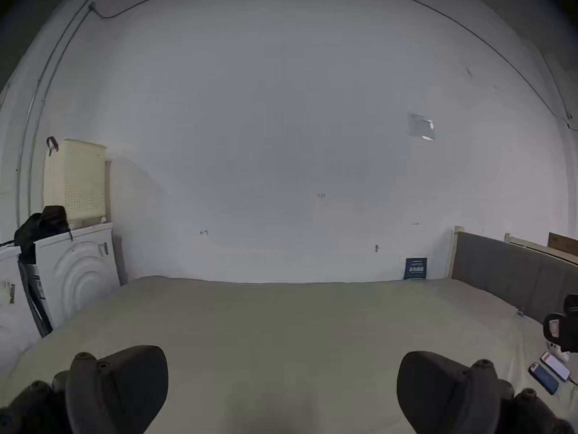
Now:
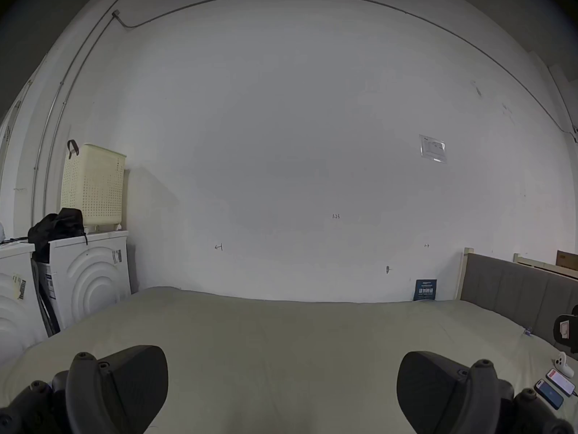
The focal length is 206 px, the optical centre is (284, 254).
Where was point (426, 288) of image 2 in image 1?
[416, 266]
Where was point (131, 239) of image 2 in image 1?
[116, 230]
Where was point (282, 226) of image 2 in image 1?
[267, 207]
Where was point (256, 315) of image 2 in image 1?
[245, 299]
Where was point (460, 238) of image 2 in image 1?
[450, 217]
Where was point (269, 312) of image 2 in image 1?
[258, 295]
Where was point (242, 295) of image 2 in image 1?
[231, 279]
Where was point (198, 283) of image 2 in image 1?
[185, 270]
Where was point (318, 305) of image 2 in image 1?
[308, 286]
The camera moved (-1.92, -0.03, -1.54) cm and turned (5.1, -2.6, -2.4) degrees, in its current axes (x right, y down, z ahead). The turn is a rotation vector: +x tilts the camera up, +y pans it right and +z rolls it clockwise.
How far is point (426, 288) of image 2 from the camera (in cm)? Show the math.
In image 1: (416, 266)
Lens distortion: too large to triangulate
Depth by eye ~ 109.3 cm
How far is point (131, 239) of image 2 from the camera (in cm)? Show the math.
In image 1: (116, 230)
Lens distortion: too large to triangulate
Depth by eye ~ 111.1 cm
